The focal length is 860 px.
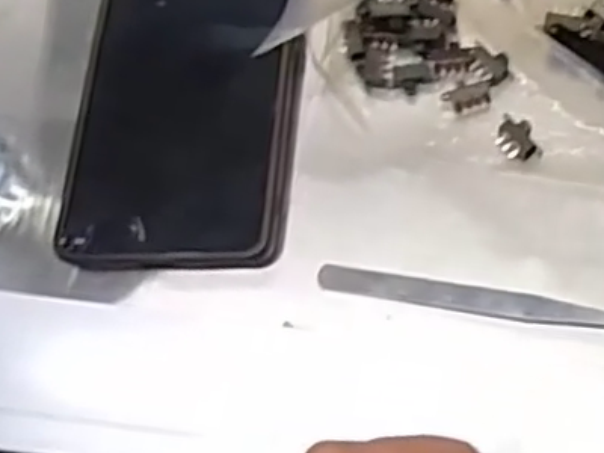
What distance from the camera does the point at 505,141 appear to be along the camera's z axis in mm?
336

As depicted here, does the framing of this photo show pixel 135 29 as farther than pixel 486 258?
Yes

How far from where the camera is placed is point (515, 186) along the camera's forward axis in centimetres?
33.7

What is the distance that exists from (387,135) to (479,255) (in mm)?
62

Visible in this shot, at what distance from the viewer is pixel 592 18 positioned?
1.094 feet

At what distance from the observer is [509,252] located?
0.335m

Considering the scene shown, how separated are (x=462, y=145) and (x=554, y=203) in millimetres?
44

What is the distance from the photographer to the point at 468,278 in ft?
1.093

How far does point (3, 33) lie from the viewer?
23.23 inches

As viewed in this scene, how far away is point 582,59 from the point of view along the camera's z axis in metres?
0.337

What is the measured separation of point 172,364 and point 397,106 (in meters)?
0.127

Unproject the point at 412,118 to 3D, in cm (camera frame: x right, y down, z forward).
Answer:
(4.5, -4.3, 35.3)

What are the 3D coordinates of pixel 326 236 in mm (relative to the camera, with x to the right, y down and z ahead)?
(12, 4, 352)

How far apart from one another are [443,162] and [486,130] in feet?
0.072

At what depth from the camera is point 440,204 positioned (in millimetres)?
344

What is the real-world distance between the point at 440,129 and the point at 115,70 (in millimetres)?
129

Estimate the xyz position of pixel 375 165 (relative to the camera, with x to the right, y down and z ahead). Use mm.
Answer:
(30, -24, 353)

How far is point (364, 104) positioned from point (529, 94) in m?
0.068

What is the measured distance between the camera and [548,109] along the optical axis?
0.340m

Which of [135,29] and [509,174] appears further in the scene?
[135,29]
